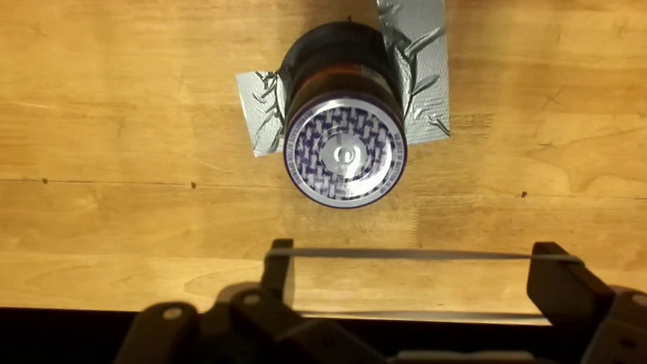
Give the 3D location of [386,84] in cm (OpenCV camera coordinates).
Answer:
(3.8, -5.8, 26.7)

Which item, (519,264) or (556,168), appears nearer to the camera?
(556,168)

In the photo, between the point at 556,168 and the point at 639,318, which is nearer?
the point at 639,318

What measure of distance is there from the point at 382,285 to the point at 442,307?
69 millimetres

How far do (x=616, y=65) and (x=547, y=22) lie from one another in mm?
67

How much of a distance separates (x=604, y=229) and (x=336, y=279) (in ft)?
0.83

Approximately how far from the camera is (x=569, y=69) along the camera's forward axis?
0.34 meters

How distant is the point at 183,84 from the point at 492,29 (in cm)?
24.4

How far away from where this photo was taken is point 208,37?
34.6cm

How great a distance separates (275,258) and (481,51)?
0.900ft

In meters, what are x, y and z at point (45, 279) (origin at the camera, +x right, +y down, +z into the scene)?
(-0.285, 0.100, 0.457)

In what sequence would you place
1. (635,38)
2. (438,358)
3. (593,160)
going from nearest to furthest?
(438,358) < (635,38) < (593,160)

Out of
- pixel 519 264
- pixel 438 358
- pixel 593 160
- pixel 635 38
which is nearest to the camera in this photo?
pixel 438 358

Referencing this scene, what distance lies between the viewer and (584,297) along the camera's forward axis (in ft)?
0.41

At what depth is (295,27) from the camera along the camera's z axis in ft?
1.12

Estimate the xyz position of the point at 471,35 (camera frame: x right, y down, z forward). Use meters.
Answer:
(0.112, -0.111, 0.338)

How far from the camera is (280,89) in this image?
0.36 meters

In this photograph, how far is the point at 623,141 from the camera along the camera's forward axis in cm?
36.8

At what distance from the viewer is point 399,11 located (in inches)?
13.07

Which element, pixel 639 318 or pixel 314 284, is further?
pixel 314 284

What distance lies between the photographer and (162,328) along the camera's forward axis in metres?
0.10

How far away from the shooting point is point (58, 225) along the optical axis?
0.43m

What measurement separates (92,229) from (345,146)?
12.13 inches
